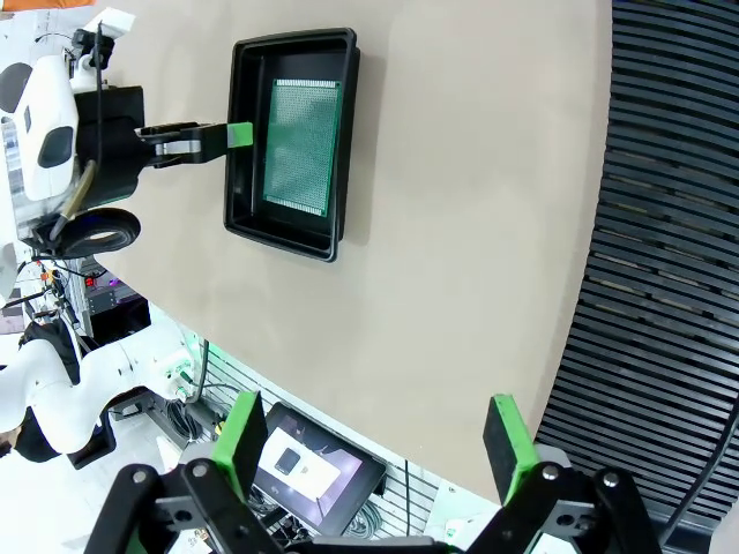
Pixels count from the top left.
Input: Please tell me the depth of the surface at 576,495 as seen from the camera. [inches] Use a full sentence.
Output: In camera coordinates, the surface at 576,495 has a depth of 3.3in.
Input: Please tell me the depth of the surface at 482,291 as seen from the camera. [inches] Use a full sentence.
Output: In camera coordinates, the surface at 482,291 has a depth of 11.7in.
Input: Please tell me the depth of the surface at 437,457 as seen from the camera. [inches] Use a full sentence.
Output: In camera coordinates, the surface at 437,457 has a depth of 14.5in.
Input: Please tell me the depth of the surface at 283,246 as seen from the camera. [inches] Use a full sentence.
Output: In camera coordinates, the surface at 283,246 has a depth of 14.5in.
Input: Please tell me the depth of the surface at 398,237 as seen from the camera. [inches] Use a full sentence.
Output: In camera coordinates, the surface at 398,237 has a depth of 12.9in.
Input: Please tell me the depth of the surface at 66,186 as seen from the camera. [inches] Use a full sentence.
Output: In camera coordinates, the surface at 66,186 has a depth of 8.2in.
